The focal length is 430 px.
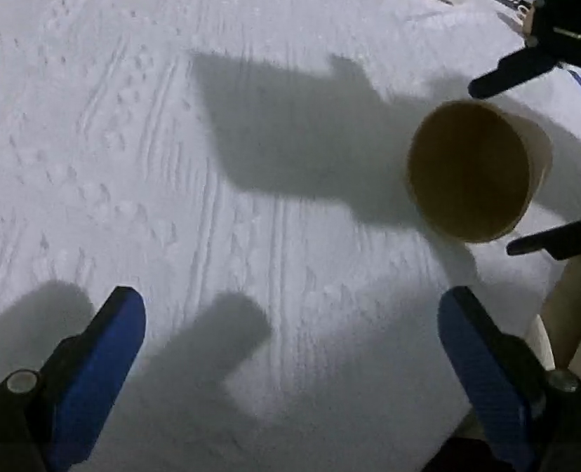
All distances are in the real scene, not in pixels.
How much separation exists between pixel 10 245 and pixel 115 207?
0.157 feet

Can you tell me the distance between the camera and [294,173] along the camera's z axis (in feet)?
0.706

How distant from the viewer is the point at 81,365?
0.081 meters

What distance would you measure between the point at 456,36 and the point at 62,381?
0.469 metres

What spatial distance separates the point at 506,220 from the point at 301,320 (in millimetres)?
129

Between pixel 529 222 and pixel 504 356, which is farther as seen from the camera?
pixel 529 222

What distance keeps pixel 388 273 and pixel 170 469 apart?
0.425ft

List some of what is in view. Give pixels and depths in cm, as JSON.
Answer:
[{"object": "white tablecloth", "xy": [127, 118], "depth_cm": 19.7}, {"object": "brown paper cup", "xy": [478, 171], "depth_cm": 25.4}]

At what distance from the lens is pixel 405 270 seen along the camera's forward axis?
0.206m

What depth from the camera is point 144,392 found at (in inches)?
5.37

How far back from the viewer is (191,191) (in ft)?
0.619

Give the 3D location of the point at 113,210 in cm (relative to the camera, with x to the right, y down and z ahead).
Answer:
(-7.3, -0.9, 16.9)

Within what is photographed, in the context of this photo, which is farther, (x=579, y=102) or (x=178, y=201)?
(x=579, y=102)

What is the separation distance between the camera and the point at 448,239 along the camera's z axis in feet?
0.748

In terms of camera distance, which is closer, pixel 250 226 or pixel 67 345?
pixel 67 345

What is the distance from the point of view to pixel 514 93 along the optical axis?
0.375 metres

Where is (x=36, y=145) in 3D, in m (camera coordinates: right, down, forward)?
(-0.116, -0.038, 0.170)

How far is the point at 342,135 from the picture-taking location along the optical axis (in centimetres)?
24.5
